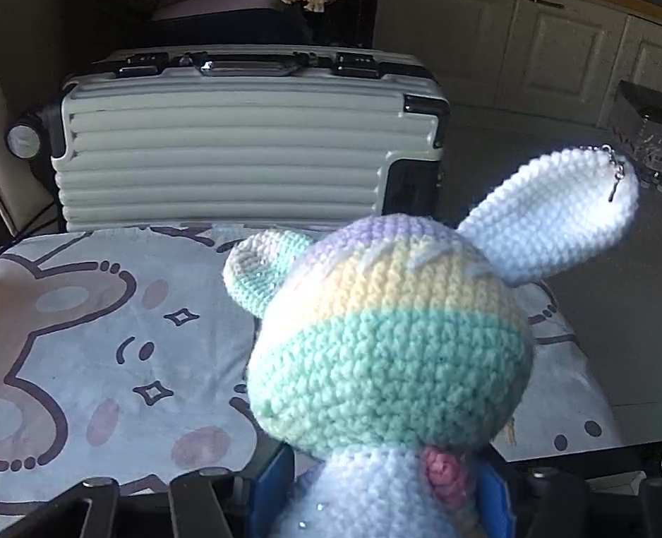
The estimated depth of the ribbed white suitcase near column 239, row 150 from the camera is 60.0 centimeters.
From where the picture was taken, the crocheted bunny near column 388, row 347 is about 11.8 centimeters away.
Of point column 61, row 250 and the cloth-covered table near column 63, row 341, the more distant from the viewpoint is point column 61, row 250.
The range from the camera to point column 37, row 104 is 55.4 centimeters.
The cloth-covered table near column 63, row 341 lies at a distance from point column 389, row 332 of about 47.7 centimeters.
The camera depth at point column 644, row 216 is 116.3 centimeters.
Point column 106, row 519 appears at a camera distance of 7.8 centimeters.
Point column 389, row 332 has a depth from the camera of 11.9 centimeters.
